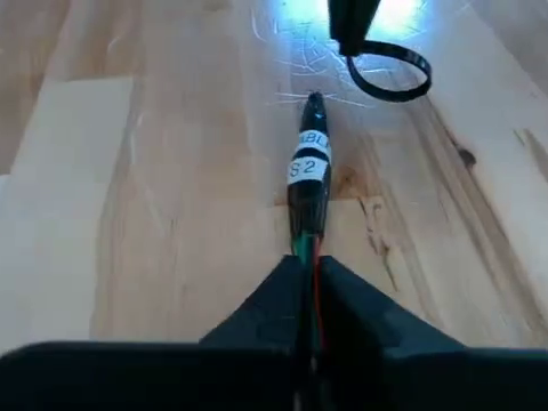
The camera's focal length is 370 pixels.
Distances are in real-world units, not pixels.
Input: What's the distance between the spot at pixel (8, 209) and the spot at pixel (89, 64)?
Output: The distance separating the spot at pixel (8, 209) and the spot at pixel (89, 64) is roughly 59mm.
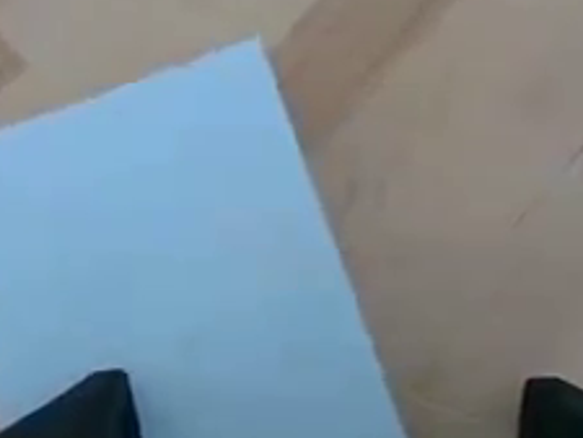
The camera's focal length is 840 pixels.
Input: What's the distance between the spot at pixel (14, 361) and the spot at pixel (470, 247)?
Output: The distance separating the spot at pixel (14, 361) and the spot at pixel (470, 247) is roughly 54mm.
